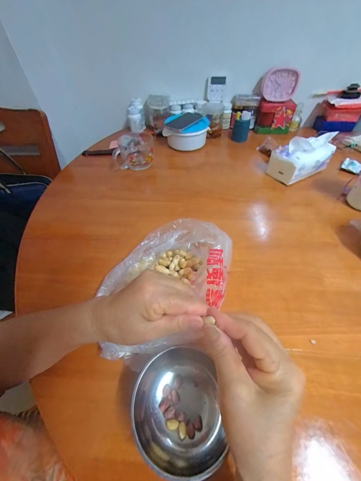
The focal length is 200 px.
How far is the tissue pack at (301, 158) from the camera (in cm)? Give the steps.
Edges: (267, 167), (338, 133)
Actual size ≈ 22.8 cm
Size in pixels = √((338 - 267)² + (167 - 133)²) = 79 px
Depth = focal length · actual size / size in pixels = 200 · 22.8 / 79 = 57.7 cm
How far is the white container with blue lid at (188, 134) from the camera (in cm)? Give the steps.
Edges: (162, 130), (208, 130)
Actual size ≈ 17.0 cm
Size in pixels = 208 - 162 = 46 px
Depth = focal length · actual size / size in pixels = 200 · 17.0 / 46 = 73.9 cm
